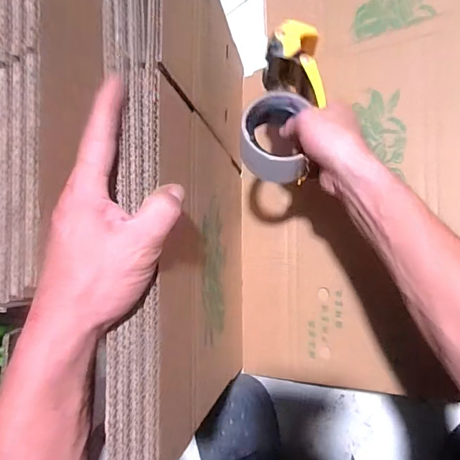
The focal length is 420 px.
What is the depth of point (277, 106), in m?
0.43
